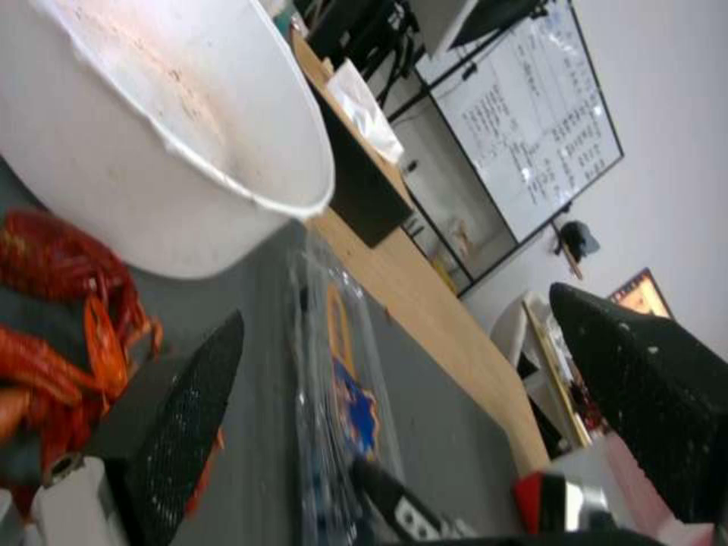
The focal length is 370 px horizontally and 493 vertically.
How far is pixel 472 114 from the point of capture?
7.961 feet

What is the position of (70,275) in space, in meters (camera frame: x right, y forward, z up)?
(-0.142, 0.178, 0.000)

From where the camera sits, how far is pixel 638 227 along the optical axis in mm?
2993

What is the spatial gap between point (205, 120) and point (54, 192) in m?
0.161

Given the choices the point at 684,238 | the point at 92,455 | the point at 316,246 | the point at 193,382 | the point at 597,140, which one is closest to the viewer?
the point at 92,455

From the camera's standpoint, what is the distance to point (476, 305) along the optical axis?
10.551 ft

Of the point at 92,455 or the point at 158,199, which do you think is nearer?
the point at 92,455

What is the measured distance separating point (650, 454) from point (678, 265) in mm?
4159

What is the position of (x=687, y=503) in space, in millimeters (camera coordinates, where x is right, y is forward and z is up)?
(63, 71, -33)

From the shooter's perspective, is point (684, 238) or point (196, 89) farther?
point (684, 238)

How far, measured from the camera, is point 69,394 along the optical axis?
0.530 feet

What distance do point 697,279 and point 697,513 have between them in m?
4.393

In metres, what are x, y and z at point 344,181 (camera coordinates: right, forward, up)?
(-0.025, 0.490, 0.094)

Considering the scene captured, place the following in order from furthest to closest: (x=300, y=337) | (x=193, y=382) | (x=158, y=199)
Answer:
(x=300, y=337), (x=158, y=199), (x=193, y=382)

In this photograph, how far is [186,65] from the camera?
331 millimetres

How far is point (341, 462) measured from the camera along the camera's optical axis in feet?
0.896

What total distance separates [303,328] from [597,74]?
2.794 meters

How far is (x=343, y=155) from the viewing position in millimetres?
469

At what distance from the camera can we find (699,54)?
7.867 feet

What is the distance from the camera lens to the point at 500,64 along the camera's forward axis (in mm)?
2278

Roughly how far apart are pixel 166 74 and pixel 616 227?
348.4 centimetres

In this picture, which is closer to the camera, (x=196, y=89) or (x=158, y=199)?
(x=158, y=199)

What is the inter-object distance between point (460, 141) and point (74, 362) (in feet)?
8.449
